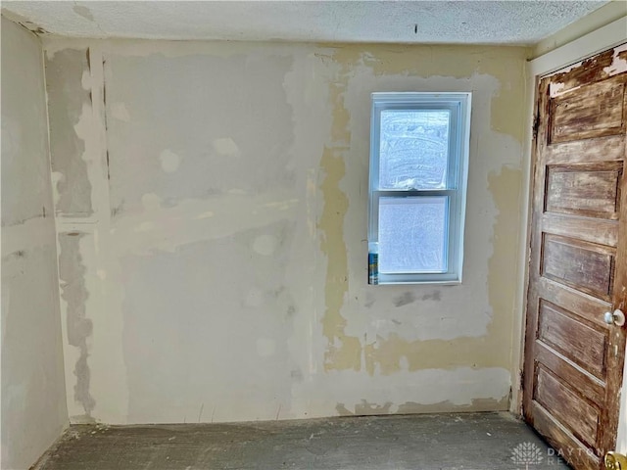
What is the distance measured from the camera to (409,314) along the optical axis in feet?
8.35

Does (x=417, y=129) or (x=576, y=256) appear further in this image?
(x=417, y=129)

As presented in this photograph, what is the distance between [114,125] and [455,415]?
2.79 m

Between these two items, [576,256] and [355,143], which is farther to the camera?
[355,143]

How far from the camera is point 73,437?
7.83ft

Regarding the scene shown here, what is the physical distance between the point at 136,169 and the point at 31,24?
87 centimetres

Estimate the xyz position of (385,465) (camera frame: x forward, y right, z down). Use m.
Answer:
(2.16, 0.39, 1.26)

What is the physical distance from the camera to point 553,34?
7.13 feet

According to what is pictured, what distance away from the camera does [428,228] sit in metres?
2.55

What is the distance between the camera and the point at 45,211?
7.42 ft

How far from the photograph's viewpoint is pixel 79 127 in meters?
2.30

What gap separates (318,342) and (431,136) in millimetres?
1486

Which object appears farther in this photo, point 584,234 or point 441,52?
point 441,52

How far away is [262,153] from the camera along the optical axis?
237 cm

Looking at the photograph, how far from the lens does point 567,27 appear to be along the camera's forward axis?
81.3 inches

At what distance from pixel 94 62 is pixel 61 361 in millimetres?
1803

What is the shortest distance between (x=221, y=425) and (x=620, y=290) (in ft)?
7.57

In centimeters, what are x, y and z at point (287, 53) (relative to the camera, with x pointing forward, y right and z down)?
(232, -15, -107)

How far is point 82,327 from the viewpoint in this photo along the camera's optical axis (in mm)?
2447

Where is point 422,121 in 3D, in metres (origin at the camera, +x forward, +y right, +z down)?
(2.46, 0.68, -0.71)

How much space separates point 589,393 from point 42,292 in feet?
9.71
